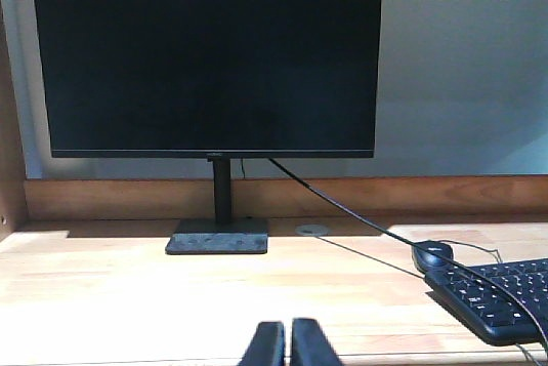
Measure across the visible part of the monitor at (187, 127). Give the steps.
Physical size ≈ 53.9 cm
Endpoints: (48, 127), (374, 127)
Size in the image = 374 − 48 = 326 px
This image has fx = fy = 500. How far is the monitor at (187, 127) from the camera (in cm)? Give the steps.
Distance from the camera = focal length × physical size ÷ size in the image = 500 × 53.9 ÷ 326 = 82.7 cm
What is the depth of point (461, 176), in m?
1.071
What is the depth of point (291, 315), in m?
0.656
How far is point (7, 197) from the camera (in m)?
0.928
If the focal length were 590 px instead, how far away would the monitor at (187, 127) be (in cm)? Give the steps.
Distance from the camera = focal length × physical size ÷ size in the image = 590 × 53.9 ÷ 326 = 97.5 cm
